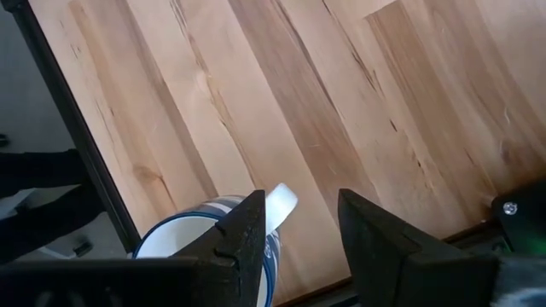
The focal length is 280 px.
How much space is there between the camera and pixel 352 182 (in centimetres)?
24.7

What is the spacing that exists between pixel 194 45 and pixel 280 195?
6.93 inches

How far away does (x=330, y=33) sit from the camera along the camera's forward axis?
24.2cm

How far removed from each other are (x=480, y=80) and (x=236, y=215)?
0.246 meters

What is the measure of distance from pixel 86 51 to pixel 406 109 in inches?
12.23

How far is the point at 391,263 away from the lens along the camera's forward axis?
66 mm

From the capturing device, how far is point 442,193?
0.777 feet

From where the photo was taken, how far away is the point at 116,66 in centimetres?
27.1

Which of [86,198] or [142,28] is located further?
[86,198]

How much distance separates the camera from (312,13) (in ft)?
0.796

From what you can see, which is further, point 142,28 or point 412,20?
point 142,28

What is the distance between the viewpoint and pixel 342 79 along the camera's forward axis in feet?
0.796

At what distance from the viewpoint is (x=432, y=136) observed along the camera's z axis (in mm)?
235

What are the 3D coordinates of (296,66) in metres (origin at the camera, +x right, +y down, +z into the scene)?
(0.016, -0.079, 0.247)

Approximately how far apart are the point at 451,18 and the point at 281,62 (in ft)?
0.477

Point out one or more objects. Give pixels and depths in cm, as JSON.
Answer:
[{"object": "blue-rimmed mug", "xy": [175, 234], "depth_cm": 17.5}]

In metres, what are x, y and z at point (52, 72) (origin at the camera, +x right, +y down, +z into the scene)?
(-0.230, -0.085, 0.280)

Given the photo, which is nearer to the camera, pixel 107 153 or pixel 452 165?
pixel 452 165
